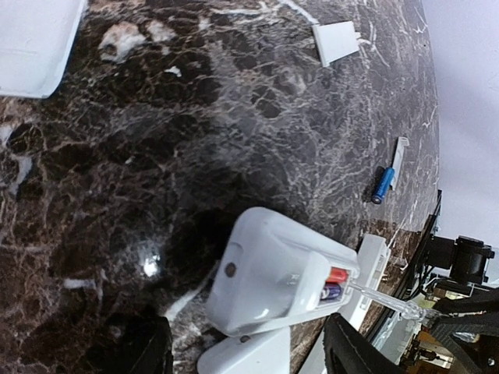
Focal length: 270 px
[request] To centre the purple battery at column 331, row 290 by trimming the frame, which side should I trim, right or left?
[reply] Left
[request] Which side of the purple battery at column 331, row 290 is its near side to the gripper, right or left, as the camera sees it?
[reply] Left
